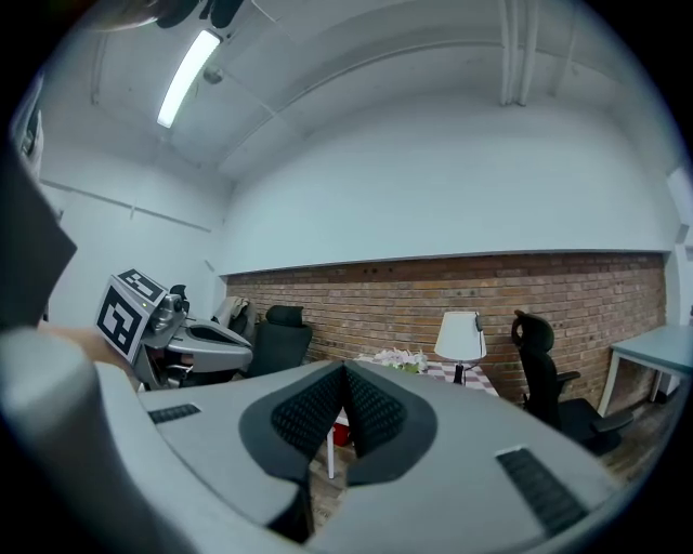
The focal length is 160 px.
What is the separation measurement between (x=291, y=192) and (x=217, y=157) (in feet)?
5.95

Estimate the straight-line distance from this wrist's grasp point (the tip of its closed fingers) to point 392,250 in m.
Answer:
0.94

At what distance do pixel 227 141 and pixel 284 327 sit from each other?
2614mm

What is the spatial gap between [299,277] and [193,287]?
1.74 m

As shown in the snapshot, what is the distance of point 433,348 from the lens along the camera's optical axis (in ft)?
2.96

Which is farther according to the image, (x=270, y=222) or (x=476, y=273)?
(x=270, y=222)

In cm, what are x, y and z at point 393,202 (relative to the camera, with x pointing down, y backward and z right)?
(-47.8, -100.2, 31.2)

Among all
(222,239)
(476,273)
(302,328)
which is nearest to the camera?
(476,273)

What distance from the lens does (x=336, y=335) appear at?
1.22m

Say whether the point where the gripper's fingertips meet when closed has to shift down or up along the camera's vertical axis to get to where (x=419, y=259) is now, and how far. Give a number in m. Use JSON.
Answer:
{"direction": "up", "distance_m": 0.160}

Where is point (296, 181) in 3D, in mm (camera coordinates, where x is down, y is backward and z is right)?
(-952, -1481, -503)

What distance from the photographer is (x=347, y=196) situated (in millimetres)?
1172

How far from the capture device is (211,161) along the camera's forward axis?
73.68 inches

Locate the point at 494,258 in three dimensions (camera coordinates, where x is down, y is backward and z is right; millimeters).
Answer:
(-106, -795, 904)

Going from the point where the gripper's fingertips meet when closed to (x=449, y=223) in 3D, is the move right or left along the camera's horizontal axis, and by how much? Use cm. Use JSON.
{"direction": "right", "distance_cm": 60.9}

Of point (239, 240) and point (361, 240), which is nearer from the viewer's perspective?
point (361, 240)

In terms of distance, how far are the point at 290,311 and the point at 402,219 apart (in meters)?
1.01

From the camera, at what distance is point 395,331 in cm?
102.8

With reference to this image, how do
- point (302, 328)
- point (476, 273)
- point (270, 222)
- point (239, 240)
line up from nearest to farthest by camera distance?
point (476, 273) < point (302, 328) < point (270, 222) < point (239, 240)

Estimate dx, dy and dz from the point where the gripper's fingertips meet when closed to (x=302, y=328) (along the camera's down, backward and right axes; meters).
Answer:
(0.330, -1.024, -0.306)

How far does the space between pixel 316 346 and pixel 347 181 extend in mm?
1369

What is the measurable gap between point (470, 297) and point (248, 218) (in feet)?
7.80

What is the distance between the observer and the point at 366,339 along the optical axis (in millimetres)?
1111

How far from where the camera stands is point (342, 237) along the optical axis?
3.754 ft

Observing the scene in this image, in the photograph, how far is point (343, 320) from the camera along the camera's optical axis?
121.1 centimetres

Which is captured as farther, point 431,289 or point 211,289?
point 211,289

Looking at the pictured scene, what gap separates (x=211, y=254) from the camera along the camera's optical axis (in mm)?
2042
